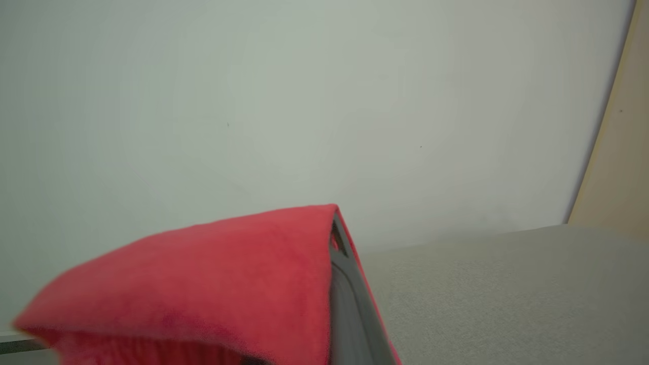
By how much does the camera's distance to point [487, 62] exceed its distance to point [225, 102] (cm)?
11.9
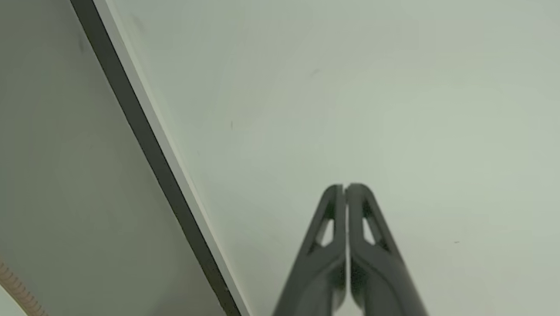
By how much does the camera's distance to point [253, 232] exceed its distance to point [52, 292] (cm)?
27.1
